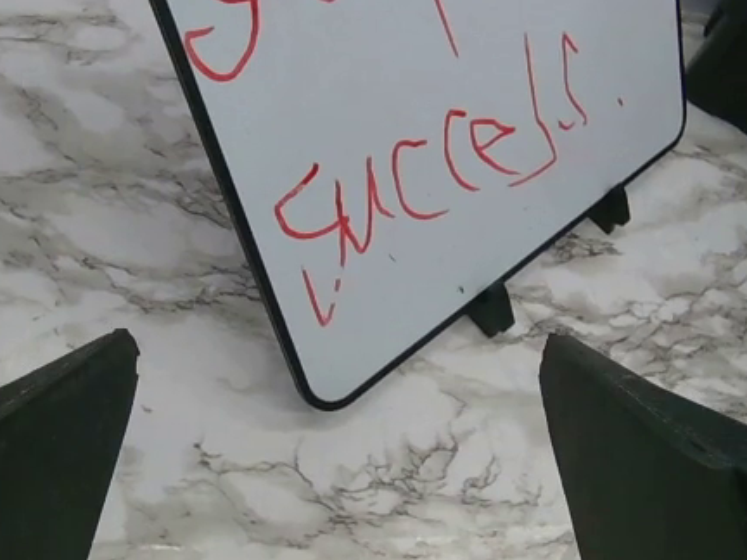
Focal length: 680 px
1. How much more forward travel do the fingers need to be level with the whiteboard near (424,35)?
Close to 24.4 cm.
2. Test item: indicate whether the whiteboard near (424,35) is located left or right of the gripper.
Right, that's it.
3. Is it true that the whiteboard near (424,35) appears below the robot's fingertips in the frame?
No.
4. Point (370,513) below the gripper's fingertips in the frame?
Yes.
